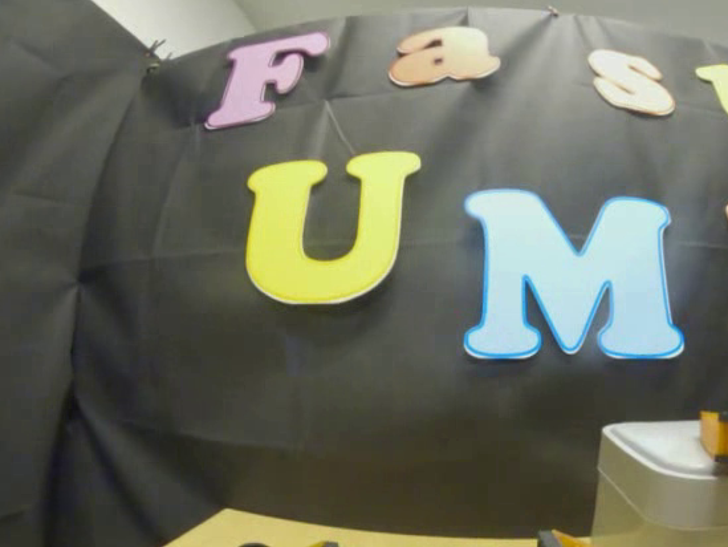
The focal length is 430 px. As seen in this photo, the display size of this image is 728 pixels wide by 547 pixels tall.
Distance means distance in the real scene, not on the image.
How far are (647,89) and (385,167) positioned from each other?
2.073ft

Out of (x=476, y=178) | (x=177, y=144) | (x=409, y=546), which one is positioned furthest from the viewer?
(x=177, y=144)

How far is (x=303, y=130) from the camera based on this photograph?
90.4cm

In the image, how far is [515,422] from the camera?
63.4 centimetres

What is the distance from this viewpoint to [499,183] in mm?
765

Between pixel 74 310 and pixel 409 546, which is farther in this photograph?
pixel 74 310

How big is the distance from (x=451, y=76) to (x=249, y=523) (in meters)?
1.17

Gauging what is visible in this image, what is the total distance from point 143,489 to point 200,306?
1.620 feet

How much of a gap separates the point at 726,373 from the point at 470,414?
0.47 m

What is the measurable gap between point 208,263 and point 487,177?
1.902 feet

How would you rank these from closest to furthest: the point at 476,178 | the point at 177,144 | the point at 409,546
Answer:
the point at 409,546 → the point at 476,178 → the point at 177,144

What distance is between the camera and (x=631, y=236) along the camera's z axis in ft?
2.12

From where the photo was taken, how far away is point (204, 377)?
776 mm

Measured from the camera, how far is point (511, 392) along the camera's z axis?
64.9 centimetres

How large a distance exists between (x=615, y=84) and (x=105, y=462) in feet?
4.98

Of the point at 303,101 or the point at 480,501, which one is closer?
the point at 480,501

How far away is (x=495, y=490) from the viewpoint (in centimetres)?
61.5

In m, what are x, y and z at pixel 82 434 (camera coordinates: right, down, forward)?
(-0.703, 0.379, 0.793)

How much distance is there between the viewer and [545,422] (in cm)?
62.2

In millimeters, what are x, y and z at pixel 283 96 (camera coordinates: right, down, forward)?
(-209, -496, 948)

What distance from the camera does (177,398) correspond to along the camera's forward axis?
778 millimetres

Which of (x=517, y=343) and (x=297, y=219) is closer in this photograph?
(x=517, y=343)

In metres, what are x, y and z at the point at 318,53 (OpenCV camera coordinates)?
(-0.139, -0.646, 0.956)
